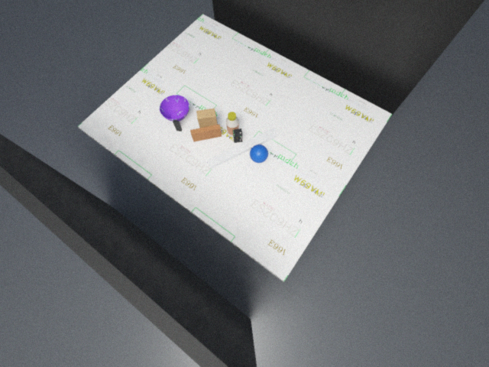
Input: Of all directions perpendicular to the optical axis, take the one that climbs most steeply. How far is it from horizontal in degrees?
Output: 22°
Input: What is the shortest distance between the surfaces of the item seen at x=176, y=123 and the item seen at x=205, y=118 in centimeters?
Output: 7 cm
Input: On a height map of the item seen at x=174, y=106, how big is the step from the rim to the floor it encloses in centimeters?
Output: 5 cm
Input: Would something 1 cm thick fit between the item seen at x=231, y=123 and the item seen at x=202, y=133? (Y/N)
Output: Y
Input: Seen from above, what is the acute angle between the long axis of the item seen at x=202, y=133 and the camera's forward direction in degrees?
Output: 79°
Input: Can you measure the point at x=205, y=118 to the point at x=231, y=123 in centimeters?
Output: 9 cm
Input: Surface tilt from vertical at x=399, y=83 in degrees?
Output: 0°
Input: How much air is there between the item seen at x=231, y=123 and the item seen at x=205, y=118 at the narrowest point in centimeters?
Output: 3 cm
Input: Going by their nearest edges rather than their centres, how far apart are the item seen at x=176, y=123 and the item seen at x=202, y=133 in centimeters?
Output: 5 cm
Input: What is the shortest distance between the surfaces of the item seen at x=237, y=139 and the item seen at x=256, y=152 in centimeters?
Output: 6 cm
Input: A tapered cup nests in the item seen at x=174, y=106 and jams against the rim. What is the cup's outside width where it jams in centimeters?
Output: 11 cm
